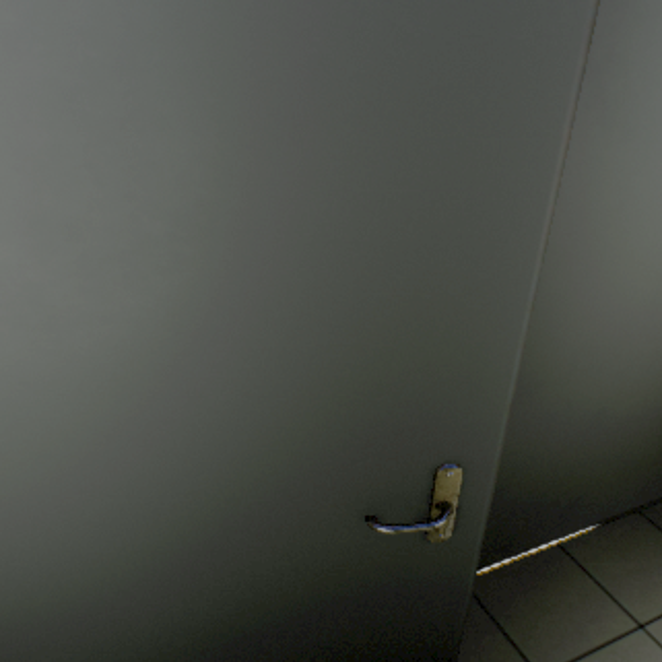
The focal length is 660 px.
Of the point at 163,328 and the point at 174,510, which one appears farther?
the point at 174,510

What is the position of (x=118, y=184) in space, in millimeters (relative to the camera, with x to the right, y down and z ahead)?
(-302, -201, 1065)

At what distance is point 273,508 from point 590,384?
136 cm

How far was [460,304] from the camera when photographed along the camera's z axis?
1229mm

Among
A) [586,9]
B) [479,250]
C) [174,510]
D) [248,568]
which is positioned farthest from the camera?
[248,568]

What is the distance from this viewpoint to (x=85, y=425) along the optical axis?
123 cm

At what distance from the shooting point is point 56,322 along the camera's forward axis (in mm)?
1143

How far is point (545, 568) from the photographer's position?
2.51 meters

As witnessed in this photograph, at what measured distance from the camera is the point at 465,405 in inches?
52.5

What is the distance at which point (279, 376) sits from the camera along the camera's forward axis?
1244mm

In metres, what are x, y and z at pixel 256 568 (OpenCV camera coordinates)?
(-0.17, 0.54, 1.45)

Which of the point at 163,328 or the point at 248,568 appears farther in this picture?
the point at 248,568

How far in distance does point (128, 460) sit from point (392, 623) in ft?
2.67

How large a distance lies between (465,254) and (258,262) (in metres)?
0.36

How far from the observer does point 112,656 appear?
1.51 meters

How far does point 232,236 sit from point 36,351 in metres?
0.38

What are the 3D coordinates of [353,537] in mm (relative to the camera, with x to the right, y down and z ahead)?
(53, 476, 1455)

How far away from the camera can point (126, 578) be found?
55.5 inches

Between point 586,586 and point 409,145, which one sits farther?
point 586,586

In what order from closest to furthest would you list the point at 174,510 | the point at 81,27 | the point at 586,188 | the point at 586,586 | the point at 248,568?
the point at 81,27
the point at 174,510
the point at 248,568
the point at 586,188
the point at 586,586

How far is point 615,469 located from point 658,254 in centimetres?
95

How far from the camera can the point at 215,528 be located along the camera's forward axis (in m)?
1.38

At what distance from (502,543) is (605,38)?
1.72m
